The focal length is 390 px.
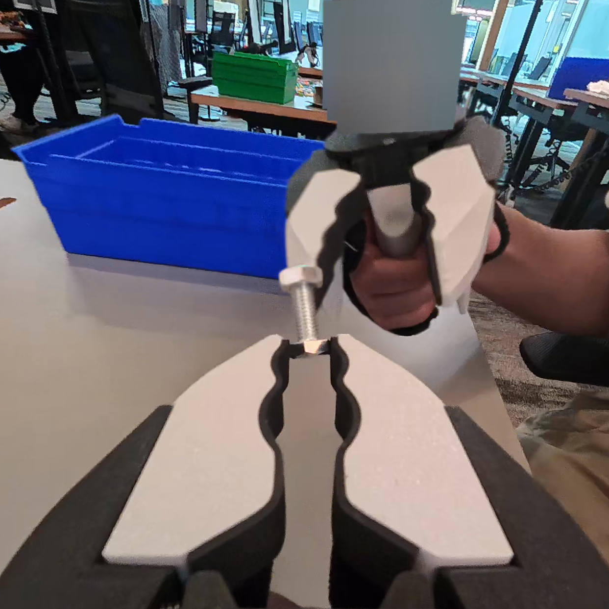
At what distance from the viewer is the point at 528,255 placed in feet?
1.16

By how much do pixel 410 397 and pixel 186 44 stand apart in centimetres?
590.0

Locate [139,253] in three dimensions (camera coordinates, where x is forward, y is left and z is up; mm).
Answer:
(445, 176, 49)

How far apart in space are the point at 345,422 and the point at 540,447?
0.41m

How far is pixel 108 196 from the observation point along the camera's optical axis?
1.333ft

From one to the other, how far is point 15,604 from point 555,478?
0.44m

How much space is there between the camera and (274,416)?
9.9 centimetres

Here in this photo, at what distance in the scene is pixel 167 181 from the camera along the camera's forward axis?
1.279 feet

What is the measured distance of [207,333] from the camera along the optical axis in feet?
1.16

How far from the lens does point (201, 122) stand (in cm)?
428.6

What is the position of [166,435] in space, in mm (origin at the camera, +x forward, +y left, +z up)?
(83, 30, -29)

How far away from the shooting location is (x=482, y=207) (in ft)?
0.49

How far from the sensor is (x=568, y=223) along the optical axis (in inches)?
110.80

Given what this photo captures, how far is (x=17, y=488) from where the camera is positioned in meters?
0.21

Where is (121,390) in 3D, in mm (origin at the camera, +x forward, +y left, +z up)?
(284, 133, -65)

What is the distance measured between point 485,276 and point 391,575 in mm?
329
